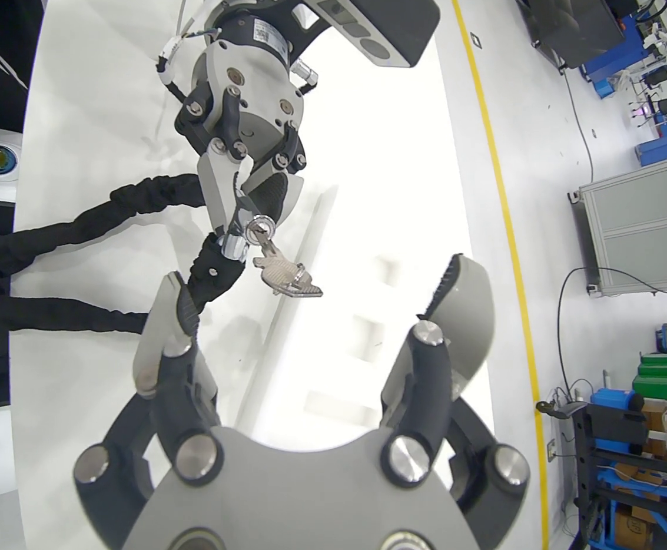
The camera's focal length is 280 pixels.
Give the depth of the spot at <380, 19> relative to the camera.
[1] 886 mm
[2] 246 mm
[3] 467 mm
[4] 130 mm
[4] 130 mm
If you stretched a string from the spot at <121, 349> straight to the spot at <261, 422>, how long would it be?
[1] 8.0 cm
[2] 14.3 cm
[2] 14.3 cm
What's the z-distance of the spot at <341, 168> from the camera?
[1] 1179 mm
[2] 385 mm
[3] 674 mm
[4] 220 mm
[2] 385 mm
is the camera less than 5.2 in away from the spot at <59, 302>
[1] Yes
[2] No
[2] No
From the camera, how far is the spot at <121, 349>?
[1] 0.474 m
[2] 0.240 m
[2] 0.240 m
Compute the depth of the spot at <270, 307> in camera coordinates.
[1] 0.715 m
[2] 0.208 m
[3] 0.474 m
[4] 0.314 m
[4] 0.314 m
